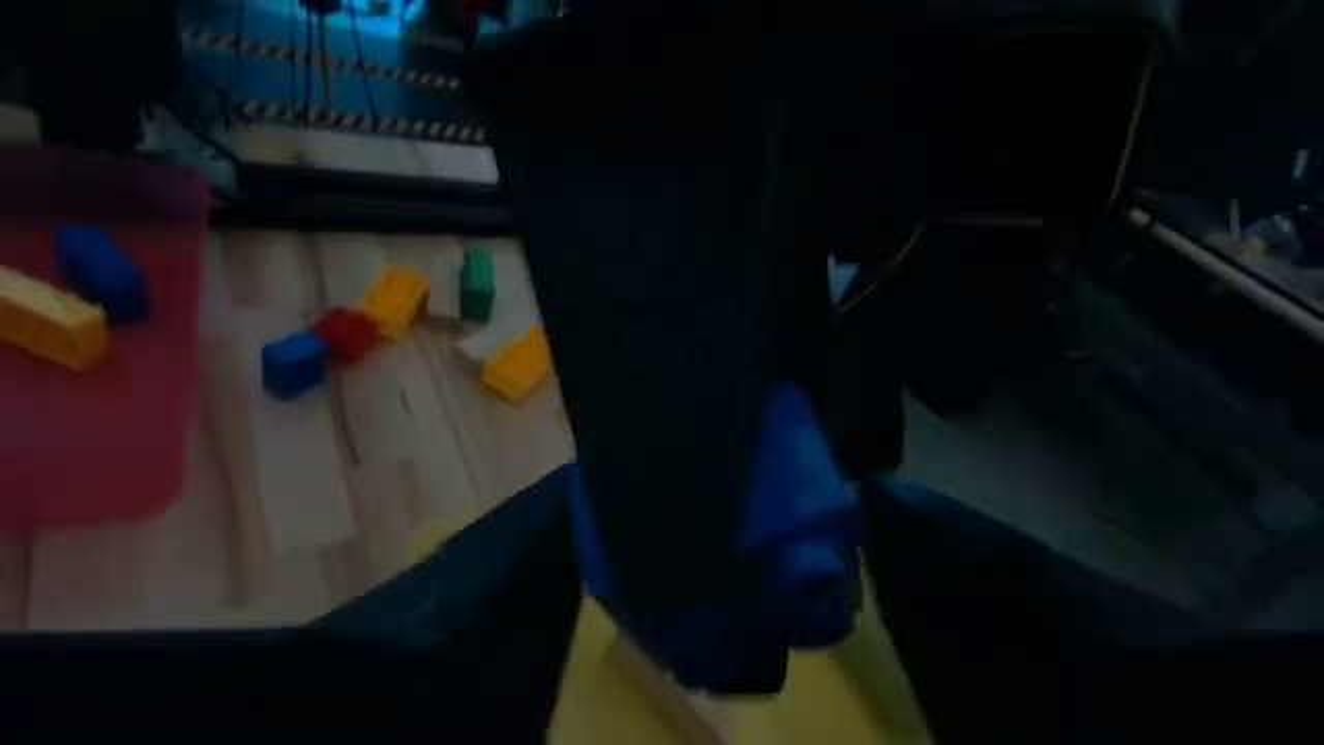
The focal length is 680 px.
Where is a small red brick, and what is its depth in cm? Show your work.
Location: (346, 330)
Opposite edges: (325, 314), (364, 353)
Size in pixels = √((364 - 325)² + (353 - 314)²) = 55 px
True size ≈ 3.7 cm
Distance from the camera = focal length × true size / size in pixels = 680 × 3.7 / 55 = 45.7 cm
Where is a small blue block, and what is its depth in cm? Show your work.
Location: (292, 354)
Opposite edges: (294, 334), (294, 396)
Size in pixels = 396 - 334 = 62 px
True size ≈ 3.9 cm
Distance from the camera = focal length × true size / size in pixels = 680 × 3.9 / 62 = 42.8 cm
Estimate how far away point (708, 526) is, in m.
0.079
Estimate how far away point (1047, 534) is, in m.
2.095
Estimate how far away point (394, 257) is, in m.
0.571
